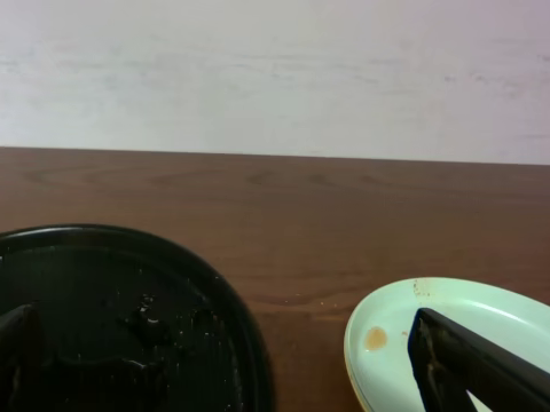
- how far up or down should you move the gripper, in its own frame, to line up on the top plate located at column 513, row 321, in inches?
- Go 5.6 in down.
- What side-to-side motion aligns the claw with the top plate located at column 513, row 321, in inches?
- About 9.5 in to the right.
